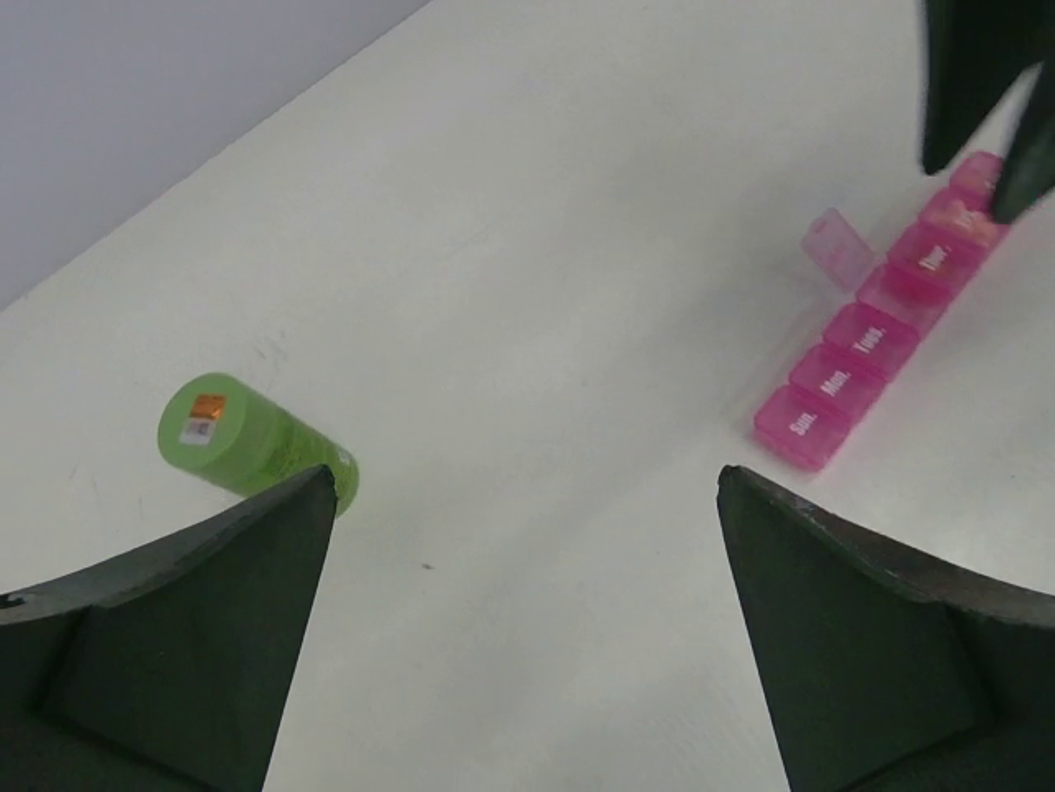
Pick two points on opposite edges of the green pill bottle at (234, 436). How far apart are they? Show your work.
Real span ≈ 11.2 cm
Edge pixels: (169, 404), (353, 497)
Span in pixels = √((353 − 169)² + (497 − 404)²) = 206 px
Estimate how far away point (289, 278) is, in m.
0.472
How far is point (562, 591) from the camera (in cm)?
32.7
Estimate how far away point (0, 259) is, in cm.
52.7
